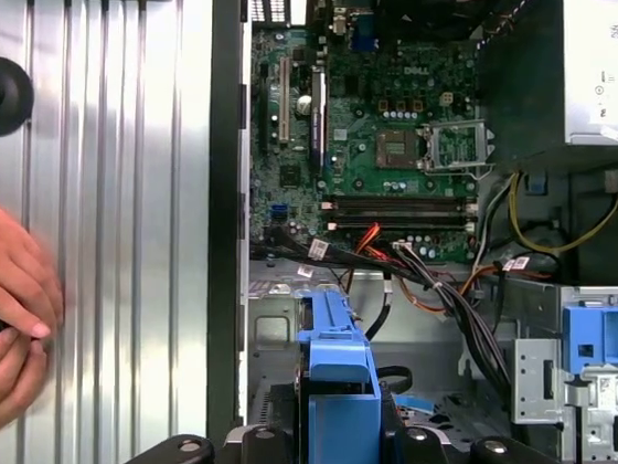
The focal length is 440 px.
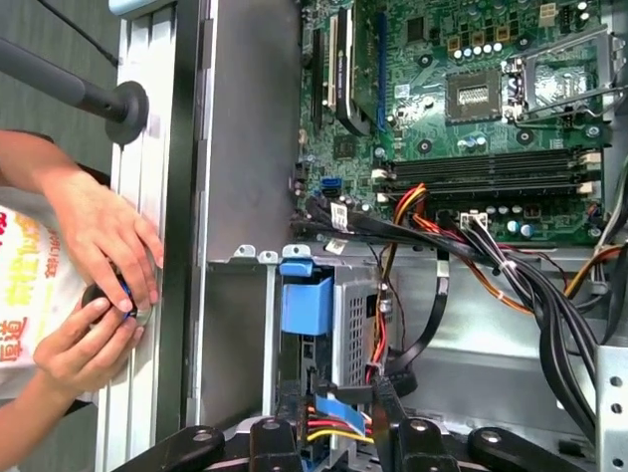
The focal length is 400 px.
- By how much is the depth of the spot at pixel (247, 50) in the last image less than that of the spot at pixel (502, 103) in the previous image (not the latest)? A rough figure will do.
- 13 cm.
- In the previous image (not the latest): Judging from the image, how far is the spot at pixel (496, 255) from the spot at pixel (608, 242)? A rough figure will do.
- ~10 cm.
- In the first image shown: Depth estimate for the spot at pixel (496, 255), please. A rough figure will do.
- ~47 cm.
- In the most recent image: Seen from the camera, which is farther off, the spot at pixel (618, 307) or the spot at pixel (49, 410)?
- The spot at pixel (49, 410).
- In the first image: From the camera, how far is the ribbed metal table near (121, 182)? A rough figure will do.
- ~46 cm.
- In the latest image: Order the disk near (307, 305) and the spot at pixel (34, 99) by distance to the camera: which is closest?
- The disk near (307, 305).
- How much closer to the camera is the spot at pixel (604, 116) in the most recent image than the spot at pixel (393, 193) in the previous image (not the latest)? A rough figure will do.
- 17 cm.
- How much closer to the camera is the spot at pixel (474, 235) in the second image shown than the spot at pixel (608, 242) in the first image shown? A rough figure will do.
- 15 cm.
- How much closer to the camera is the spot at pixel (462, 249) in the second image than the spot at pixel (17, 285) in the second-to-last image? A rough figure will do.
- 15 cm.
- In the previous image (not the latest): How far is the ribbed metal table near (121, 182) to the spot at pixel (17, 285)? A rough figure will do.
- ~14 cm.
